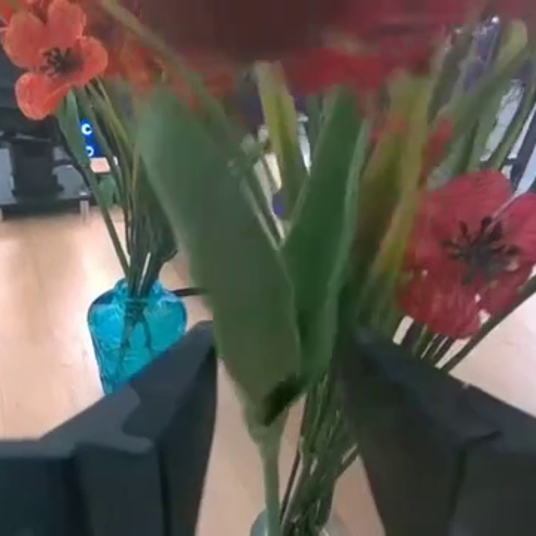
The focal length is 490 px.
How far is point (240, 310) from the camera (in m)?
0.09
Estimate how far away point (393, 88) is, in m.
0.08
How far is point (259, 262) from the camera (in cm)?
8.6
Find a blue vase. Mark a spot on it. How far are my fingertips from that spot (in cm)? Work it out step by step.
Where the fingertips would meet: at (283, 346), depth ≈ 10.9 cm
Blue vase: at (149, 317), depth ≈ 33.3 cm
Ahead = object depth - fingertip depth = 33.3 - 10.9 = 22.4 cm
Right of the fingertips ≈ -7.0 cm
Down from the fingertips ≈ 1.8 cm
Total distance = √(ahead² + right² + down²) = √(22.4² + (-7.0)² + 1.8²) = 23.5 cm
